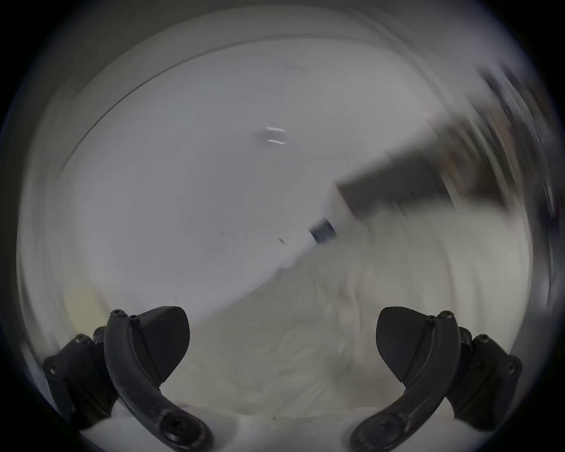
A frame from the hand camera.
Compared with the surface at [283, 357], is the surface at [225, 234] farther from the camera? Answer yes or no.
Yes.

Tell me how far into the scene the surface at [197, 313] sits, measured from the camera. (in centimetres)
Roughly 111.7 centimeters.

Camera distance of the surface at [360, 129], in centimetres?
Roughly 139.1 centimeters.

